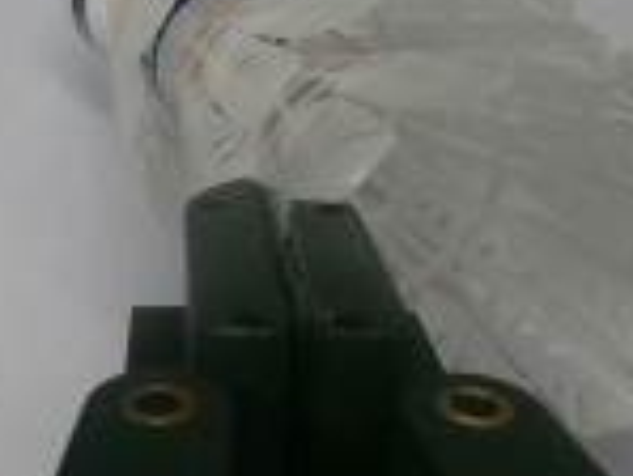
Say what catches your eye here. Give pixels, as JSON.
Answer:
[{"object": "shuttlecock", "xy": [418, 155]}]

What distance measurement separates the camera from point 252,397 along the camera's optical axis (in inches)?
3.13

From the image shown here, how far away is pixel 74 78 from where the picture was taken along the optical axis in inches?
7.64

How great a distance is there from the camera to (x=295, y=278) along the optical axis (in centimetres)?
8.9

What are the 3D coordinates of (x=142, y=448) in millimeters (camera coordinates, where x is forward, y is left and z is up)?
(66, 13, -15)

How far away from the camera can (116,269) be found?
0.168 metres

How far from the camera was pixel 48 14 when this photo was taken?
0.205 m

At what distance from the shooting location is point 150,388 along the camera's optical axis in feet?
0.241

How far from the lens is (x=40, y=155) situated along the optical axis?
185mm

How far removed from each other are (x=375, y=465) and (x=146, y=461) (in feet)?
0.074

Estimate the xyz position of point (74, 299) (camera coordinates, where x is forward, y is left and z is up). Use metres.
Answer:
(0.166, 0.045, -0.011)

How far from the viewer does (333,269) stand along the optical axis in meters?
0.088
